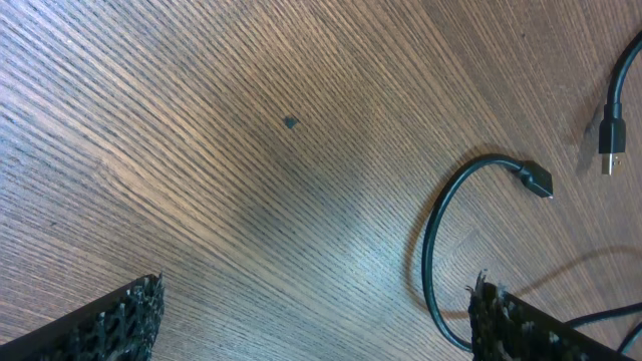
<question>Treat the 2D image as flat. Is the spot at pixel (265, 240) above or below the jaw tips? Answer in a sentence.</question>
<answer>In the 2D image, the spot at pixel (265, 240) is above the jaw tips.</answer>
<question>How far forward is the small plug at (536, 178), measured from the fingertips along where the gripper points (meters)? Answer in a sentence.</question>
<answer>In the gripper's forward direction, the gap from the tips to the small plug at (536, 178) measures 0.096 m.</answer>
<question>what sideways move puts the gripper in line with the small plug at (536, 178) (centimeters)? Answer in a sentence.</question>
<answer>The left-right offset of the small plug at (536, 178) with respect to the end effector is 12.3 cm right.</answer>
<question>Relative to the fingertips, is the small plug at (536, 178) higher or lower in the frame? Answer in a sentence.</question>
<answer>The small plug at (536, 178) is higher in the frame.</answer>
